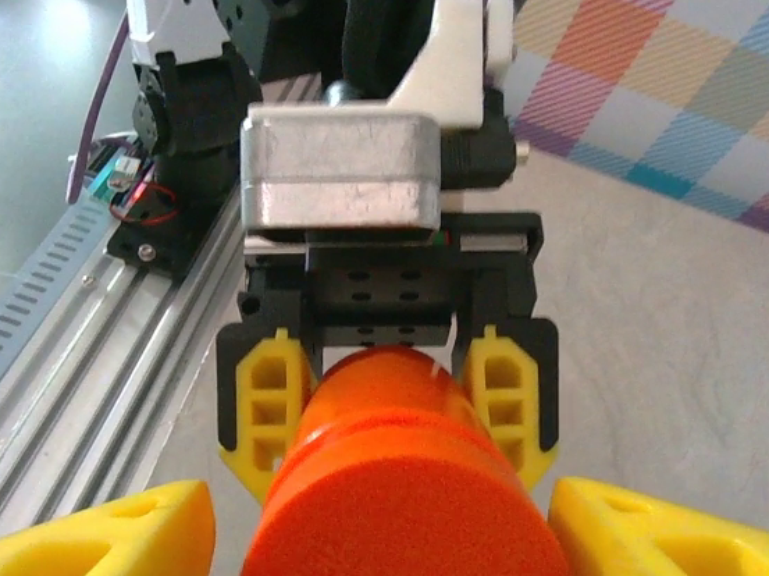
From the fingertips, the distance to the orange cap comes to 2.3 cm.
